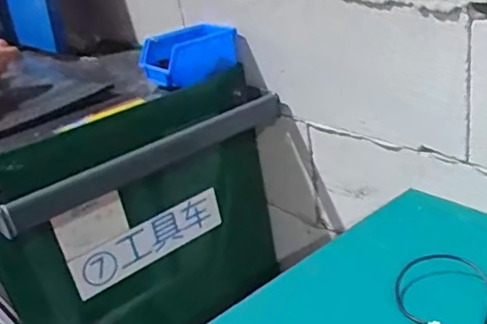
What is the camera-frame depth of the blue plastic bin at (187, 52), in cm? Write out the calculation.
Edges: (138, 64), (236, 40)
True size across the line of sight ≈ 15.7 cm
Size in the image = sqrt((236 - 138)^2 + (64 - 40)^2) = 101 px
Focal length ≈ 580 px
Depth = focal length * true size / size in the image = 580 * 15.7 / 101 = 90.2 cm
